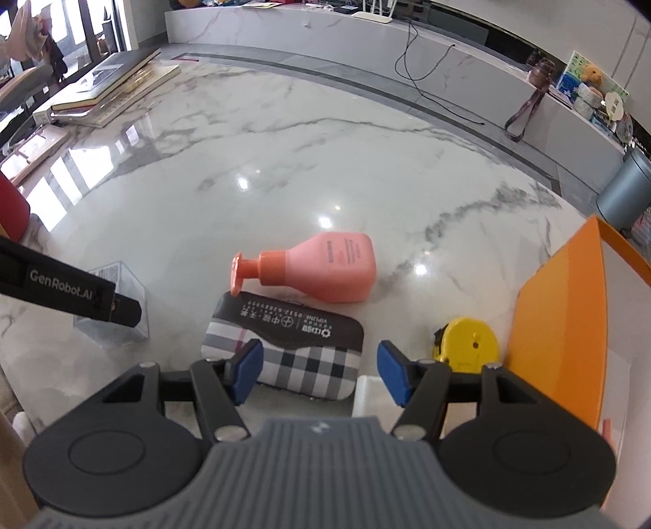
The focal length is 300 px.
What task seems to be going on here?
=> A gripper seems to be about to pick up or sort items on a marble-patterned table, though the exact goal isn't clear.
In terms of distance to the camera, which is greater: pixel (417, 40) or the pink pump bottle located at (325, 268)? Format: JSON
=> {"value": "pixel (417, 40)"}
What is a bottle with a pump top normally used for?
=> It is normally used to dispense a liquid such as soap or lotion.
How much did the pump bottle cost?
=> Can't tell from the photo.
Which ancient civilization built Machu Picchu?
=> The Inca civilization built Machu Picchu in the 15th century.
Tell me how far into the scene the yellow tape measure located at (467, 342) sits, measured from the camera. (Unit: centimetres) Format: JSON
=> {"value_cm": 20.7}
